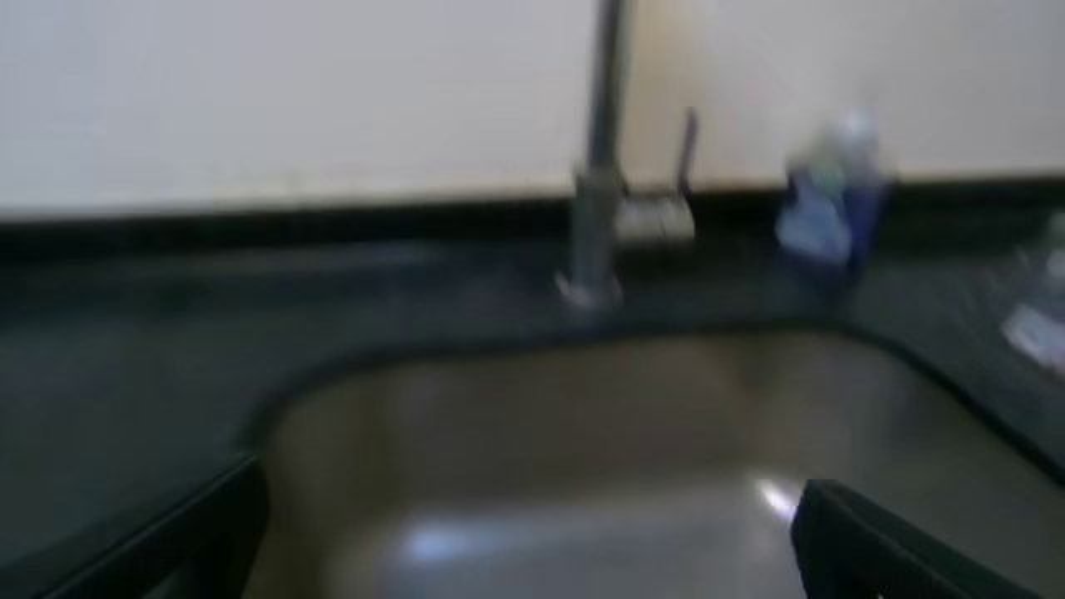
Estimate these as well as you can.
**Question:** how big is the soap bottle at (837, 172) lengthwise
A) 6.6 cm B) 12.3 cm
**Answer:** B)

**Question:** What distance separates the soap bottle at (837, 172) from the camera?
A) 42.9 cm B) 27.4 cm
**Answer:** A)

